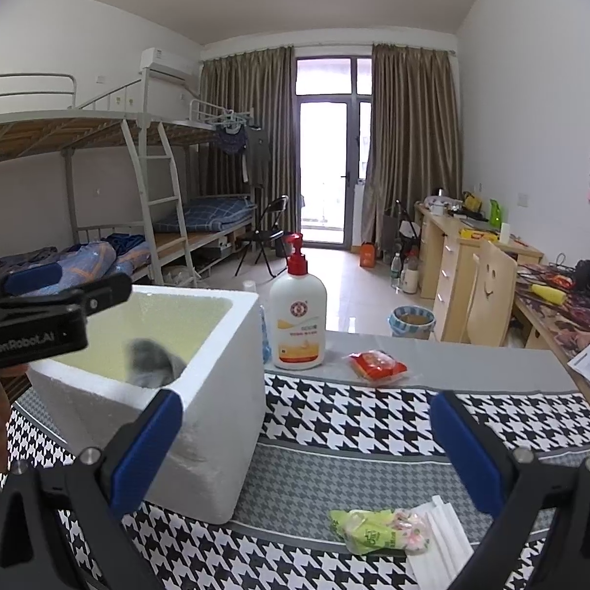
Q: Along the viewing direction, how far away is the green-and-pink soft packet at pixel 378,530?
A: 18.2 centimeters
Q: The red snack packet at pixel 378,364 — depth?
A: 40.6 centimeters
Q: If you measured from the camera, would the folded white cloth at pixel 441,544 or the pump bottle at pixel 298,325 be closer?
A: The folded white cloth
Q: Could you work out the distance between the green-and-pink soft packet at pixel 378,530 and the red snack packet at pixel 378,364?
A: 24.7 centimeters
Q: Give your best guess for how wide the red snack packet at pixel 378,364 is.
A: 6.6 centimeters
